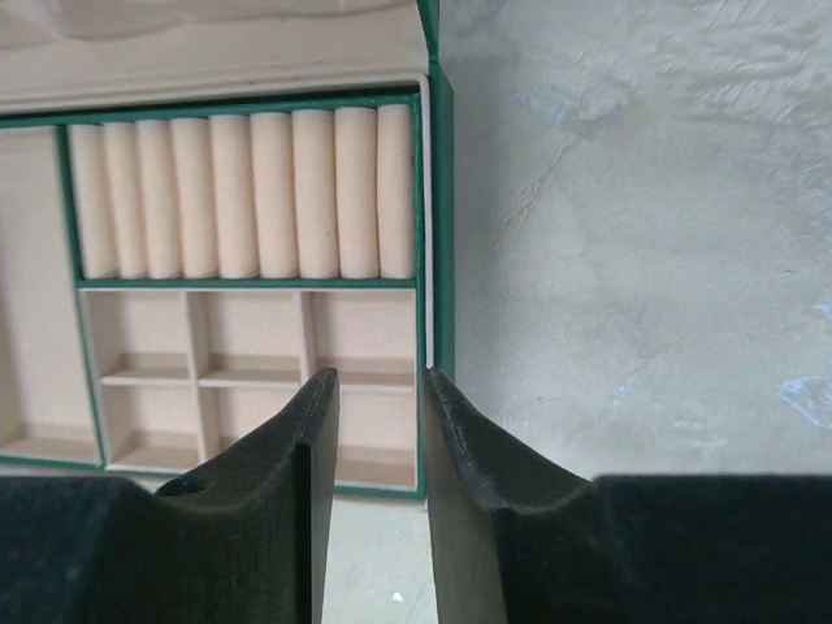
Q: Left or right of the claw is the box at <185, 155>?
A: Left
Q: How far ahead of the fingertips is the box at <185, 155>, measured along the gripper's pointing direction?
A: 4.2 in
